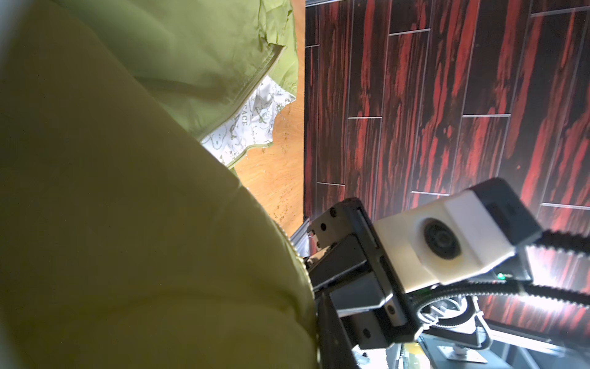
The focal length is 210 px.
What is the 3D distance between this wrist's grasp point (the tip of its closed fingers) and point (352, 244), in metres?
0.07

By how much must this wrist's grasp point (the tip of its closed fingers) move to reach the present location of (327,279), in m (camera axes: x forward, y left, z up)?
(0.057, -0.017, -0.011)

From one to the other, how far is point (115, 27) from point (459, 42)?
76.8 centimetres

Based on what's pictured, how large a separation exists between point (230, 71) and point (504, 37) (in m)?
0.72

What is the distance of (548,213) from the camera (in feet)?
1.95

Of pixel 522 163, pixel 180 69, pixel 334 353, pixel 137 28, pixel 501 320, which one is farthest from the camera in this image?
pixel 501 320

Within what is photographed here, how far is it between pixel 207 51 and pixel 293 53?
0.962 feet

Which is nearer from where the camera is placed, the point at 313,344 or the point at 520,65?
the point at 313,344

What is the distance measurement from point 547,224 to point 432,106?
458mm

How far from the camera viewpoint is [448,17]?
0.58 metres

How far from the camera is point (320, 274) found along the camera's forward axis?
6.04 inches

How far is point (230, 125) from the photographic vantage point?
1.129 feet

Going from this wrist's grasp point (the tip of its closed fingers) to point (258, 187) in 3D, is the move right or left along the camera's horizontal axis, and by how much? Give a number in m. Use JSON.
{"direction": "left", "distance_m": 0.107}

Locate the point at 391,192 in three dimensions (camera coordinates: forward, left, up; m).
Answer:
(0.728, -0.305, -0.014)

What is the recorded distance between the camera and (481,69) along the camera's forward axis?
579mm

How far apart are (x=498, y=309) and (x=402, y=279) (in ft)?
2.87

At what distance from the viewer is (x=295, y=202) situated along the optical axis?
71.1 cm

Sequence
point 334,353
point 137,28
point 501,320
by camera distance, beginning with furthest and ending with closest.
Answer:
point 501,320
point 137,28
point 334,353

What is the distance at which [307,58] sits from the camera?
724 mm

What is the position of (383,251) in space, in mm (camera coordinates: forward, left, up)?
(152, -58, -44)

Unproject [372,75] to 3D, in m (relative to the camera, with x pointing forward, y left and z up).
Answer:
(0.670, -0.221, 0.342)

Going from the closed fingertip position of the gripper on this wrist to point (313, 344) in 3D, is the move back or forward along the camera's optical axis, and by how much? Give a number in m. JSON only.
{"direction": "back", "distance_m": 0.022}

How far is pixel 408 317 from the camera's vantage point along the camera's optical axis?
146 mm

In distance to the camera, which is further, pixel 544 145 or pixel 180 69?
pixel 544 145

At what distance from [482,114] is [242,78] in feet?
2.21

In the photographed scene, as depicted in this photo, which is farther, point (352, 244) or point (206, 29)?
point (206, 29)

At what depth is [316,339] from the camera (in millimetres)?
74
